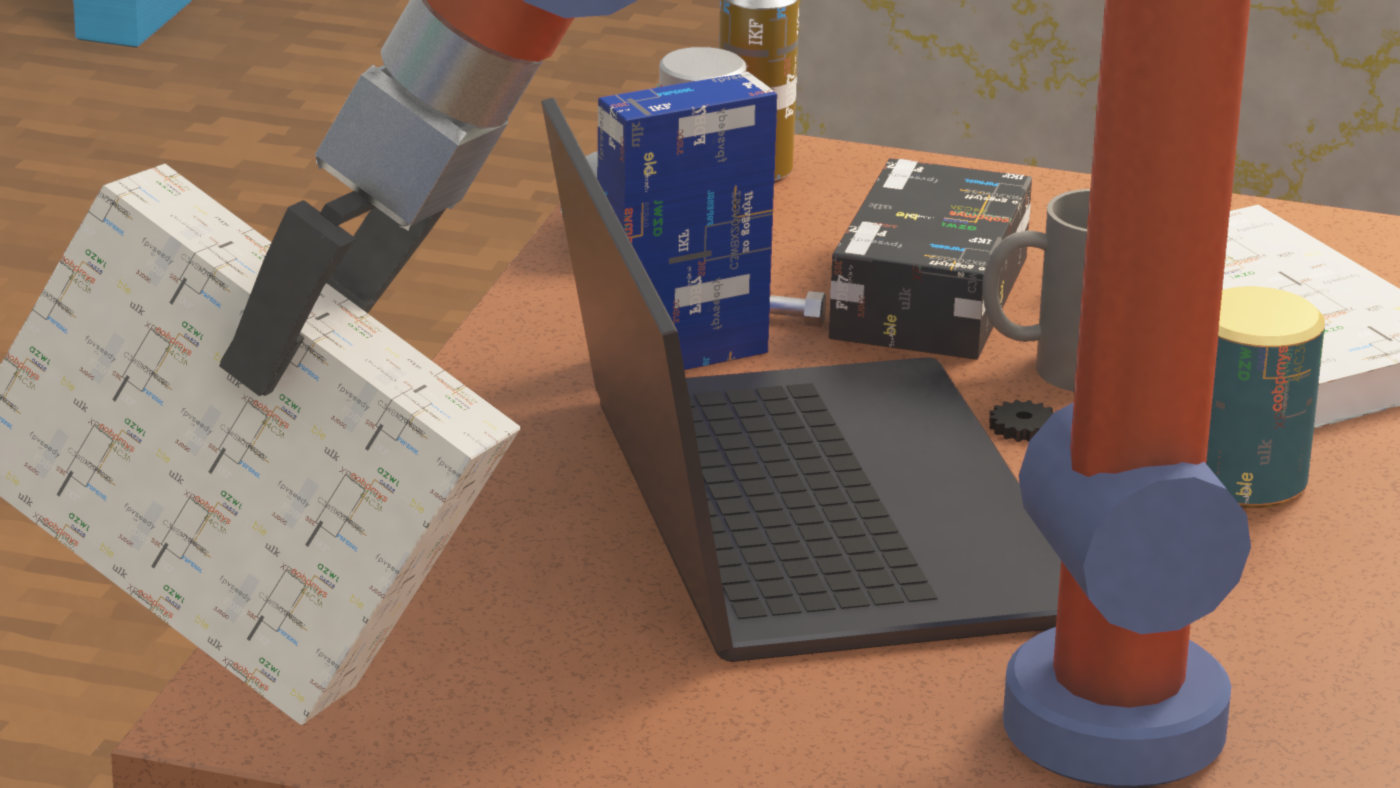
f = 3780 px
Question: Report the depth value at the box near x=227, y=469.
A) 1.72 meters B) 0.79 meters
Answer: A)

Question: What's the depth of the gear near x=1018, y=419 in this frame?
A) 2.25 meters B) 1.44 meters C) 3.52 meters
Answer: A)

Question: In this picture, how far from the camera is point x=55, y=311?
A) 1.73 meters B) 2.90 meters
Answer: A)

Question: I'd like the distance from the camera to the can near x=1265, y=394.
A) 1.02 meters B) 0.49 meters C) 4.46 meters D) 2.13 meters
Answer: D)

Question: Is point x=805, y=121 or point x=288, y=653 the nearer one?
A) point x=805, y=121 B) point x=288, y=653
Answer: B)

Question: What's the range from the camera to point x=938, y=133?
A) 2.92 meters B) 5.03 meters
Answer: A)

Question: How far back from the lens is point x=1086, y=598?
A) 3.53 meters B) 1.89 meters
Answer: B)

